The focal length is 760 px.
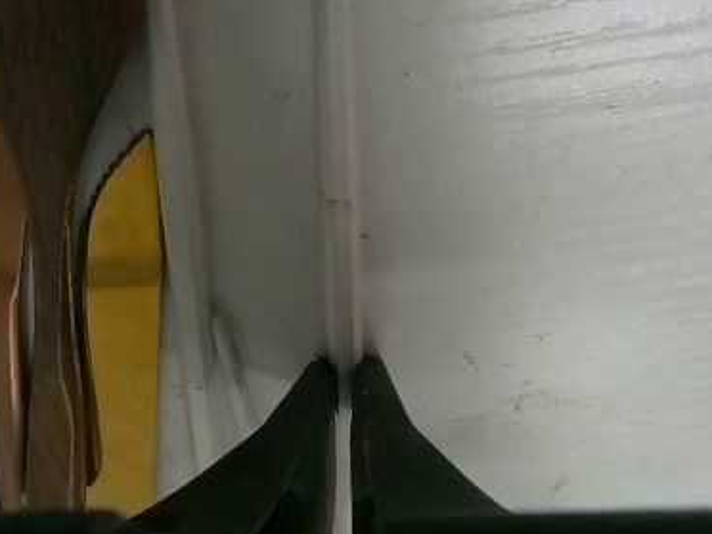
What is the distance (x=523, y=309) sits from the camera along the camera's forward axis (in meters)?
0.14

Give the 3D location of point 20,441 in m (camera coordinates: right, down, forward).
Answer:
(-0.071, 0.037, 0.160)

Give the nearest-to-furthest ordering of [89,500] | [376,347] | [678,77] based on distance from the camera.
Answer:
[678,77]
[376,347]
[89,500]

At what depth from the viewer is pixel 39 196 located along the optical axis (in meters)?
0.12

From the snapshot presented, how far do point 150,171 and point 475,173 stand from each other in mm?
50

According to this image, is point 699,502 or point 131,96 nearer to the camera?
point 131,96

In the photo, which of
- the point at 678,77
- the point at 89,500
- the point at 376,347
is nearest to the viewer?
the point at 678,77

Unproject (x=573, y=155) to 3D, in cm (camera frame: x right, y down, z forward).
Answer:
(3.3, -1.7, 11.5)

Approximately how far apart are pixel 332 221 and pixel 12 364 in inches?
2.73

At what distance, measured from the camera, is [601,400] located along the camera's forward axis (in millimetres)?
155

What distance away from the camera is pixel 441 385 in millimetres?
152

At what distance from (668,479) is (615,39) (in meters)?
0.12

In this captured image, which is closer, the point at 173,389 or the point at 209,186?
the point at 209,186

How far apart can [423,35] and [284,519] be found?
0.07m

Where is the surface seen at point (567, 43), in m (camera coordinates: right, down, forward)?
(0.029, -0.031, 0.103)

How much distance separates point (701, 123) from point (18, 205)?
0.11 m

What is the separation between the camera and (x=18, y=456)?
0.16 meters

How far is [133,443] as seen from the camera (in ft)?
0.53

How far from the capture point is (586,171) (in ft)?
0.38

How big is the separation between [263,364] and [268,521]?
0.253 ft

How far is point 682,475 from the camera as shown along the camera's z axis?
0.17m

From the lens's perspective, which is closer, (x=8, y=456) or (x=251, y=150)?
(x=251, y=150)

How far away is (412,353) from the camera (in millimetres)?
145
